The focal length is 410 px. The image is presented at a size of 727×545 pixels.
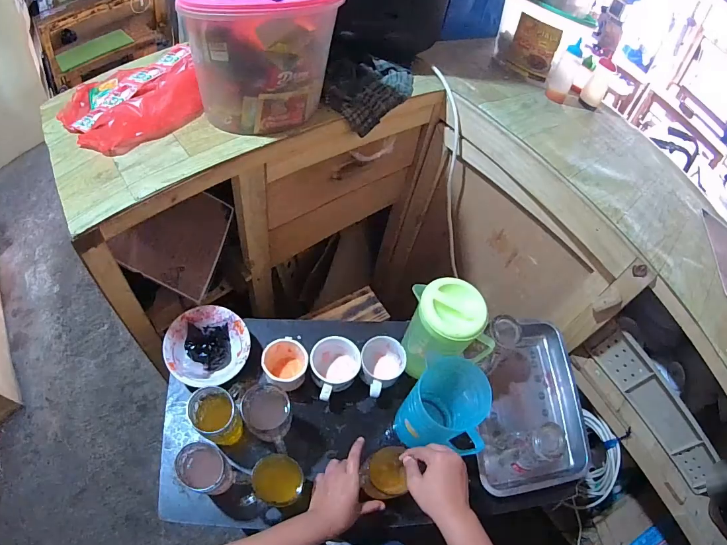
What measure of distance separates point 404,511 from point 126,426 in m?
1.204

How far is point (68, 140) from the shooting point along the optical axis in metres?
0.605

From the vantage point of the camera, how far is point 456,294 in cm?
62.6

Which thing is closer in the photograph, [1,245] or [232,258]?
[232,258]

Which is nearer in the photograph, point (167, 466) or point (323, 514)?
point (323, 514)

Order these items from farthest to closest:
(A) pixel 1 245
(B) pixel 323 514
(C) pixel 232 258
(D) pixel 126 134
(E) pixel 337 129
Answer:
1. (A) pixel 1 245
2. (C) pixel 232 258
3. (E) pixel 337 129
4. (D) pixel 126 134
5. (B) pixel 323 514

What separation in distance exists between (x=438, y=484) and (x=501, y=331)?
0.344m

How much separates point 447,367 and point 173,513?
0.525 meters

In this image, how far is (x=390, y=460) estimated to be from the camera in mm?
615

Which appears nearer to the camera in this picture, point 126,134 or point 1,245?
point 126,134

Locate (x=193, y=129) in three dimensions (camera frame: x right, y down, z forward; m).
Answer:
(-0.293, -0.257, 0.643)

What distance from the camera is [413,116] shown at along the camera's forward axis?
83.7cm

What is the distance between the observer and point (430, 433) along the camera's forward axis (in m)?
0.577

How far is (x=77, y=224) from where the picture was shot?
0.489m

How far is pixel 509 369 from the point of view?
798 mm

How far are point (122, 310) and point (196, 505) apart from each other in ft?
1.243

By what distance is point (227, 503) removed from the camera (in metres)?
0.575

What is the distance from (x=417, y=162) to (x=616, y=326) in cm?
63.3

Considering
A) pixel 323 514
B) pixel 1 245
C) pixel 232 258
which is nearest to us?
pixel 323 514

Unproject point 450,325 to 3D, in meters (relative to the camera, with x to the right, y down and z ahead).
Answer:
(0.130, 0.078, 0.601)

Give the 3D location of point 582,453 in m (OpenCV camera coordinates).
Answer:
(0.468, 0.365, 0.708)

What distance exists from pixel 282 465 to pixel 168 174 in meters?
0.510

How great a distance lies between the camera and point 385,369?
2.396 feet
